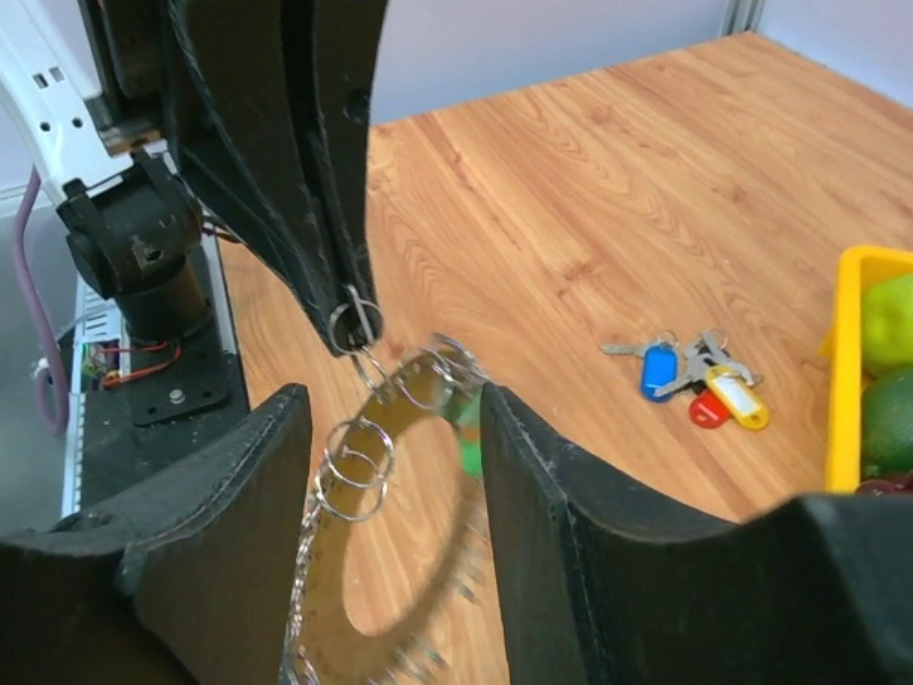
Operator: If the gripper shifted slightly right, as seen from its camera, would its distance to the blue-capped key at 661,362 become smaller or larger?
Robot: Smaller
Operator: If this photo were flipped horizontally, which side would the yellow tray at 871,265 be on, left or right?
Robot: Left
